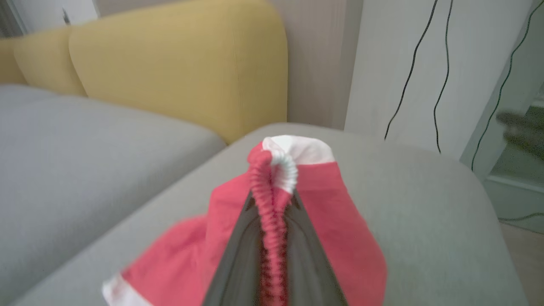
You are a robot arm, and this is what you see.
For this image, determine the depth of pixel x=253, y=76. Measured from the camera, pixel x=253, y=76 is 24 inches away.
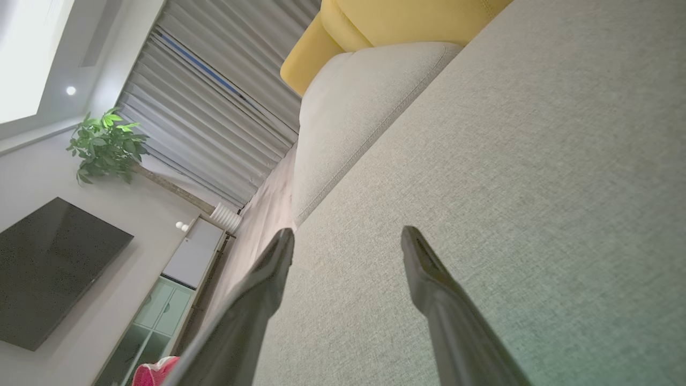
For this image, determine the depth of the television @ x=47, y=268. Measured from the camera, the television @ x=47, y=268 is 74 inches away.
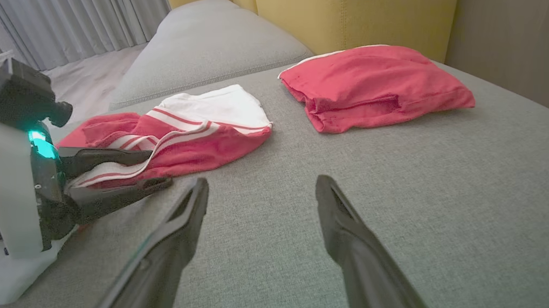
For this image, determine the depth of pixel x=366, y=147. Measured from the camera, pixel x=366, y=147 is 10 inches away.
